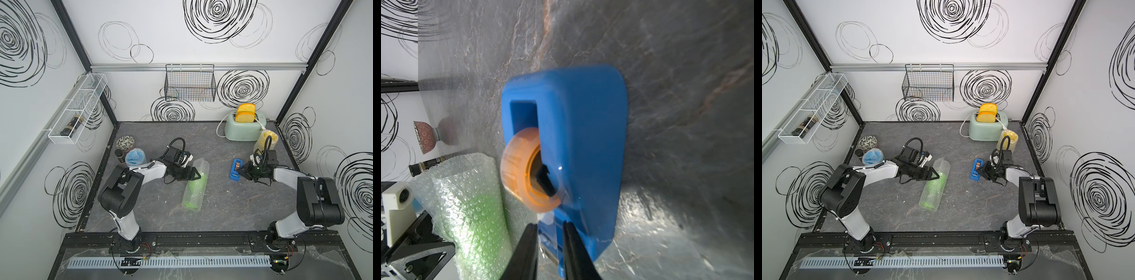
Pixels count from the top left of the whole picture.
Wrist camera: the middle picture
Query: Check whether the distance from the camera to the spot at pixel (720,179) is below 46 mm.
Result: No.
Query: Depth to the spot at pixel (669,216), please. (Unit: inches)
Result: 4 in.
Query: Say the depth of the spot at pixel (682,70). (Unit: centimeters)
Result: 8 cm.
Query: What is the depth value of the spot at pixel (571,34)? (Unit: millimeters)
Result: 105 mm.
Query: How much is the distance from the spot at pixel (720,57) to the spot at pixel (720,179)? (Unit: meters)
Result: 0.05 m.
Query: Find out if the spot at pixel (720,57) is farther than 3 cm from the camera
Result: Yes.
